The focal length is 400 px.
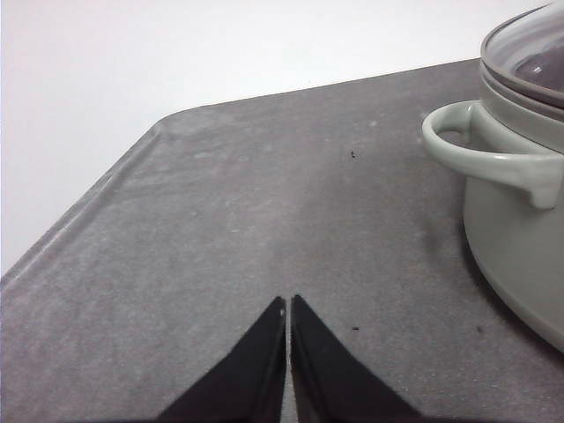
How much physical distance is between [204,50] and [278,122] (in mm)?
202

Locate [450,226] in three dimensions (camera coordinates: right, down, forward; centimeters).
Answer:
(13.0, 1.3, 33.1)

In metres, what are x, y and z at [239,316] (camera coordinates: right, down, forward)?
(-0.040, 0.078, 0.295)

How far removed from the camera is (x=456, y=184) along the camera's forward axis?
0.379 metres

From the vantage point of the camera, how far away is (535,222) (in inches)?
7.15

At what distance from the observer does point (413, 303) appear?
27.3cm

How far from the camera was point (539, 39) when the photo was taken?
0.842 ft

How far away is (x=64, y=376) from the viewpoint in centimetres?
28.1

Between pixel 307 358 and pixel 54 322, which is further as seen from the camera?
pixel 54 322

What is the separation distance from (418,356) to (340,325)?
0.175 ft

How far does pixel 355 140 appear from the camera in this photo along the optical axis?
1.664 feet

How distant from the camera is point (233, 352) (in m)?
0.092

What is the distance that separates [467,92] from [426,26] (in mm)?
162

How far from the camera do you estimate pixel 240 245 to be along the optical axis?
36.9 cm

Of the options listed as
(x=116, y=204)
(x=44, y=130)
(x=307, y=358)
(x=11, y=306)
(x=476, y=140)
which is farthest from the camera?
(x=44, y=130)

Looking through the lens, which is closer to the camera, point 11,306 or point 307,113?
point 11,306

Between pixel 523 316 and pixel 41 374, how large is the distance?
1.050ft

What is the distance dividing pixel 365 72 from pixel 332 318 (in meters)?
0.538

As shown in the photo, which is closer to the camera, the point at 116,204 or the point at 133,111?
the point at 116,204

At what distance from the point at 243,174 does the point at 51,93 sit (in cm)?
52.1

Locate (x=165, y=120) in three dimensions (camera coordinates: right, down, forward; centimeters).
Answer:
(-24.9, -17.6, 78.1)

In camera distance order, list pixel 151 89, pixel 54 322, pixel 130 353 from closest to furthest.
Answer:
pixel 130 353 → pixel 54 322 → pixel 151 89

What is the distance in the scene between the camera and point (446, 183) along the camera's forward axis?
0.383 metres
